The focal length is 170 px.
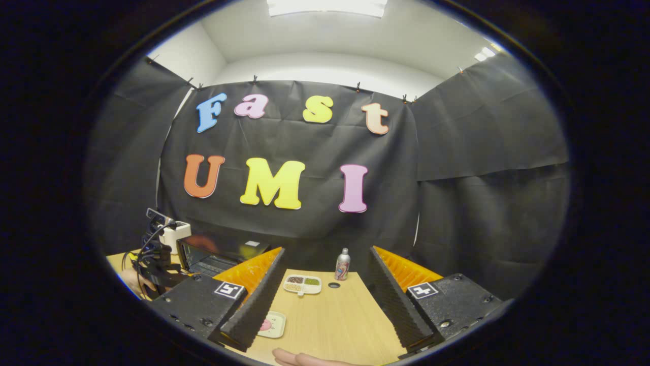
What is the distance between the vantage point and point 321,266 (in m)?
0.83

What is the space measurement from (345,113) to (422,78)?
1451 mm

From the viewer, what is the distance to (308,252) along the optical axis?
83.5cm

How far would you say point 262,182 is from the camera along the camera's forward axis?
2.760ft

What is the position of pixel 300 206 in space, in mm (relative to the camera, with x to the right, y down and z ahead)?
(-140, 119, 853)

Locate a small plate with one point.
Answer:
[270, 324]

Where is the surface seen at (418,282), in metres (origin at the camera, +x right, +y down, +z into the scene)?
(0.062, 0.074, 0.079)

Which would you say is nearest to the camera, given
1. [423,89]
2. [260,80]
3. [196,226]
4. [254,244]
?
[254,244]

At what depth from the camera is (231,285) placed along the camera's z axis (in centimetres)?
6.6

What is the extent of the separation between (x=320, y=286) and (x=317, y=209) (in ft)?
1.46

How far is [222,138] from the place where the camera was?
31.60 inches

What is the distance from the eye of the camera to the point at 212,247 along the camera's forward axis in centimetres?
46.7

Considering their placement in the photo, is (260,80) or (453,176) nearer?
(453,176)

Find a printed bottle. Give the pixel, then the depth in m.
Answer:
[343,264], 0.662 m

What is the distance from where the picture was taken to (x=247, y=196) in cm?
81.8

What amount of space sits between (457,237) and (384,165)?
2.008ft

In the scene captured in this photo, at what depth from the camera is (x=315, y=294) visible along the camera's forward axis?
525 millimetres

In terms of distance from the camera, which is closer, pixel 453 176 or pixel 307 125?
pixel 453 176

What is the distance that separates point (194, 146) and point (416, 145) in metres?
1.45
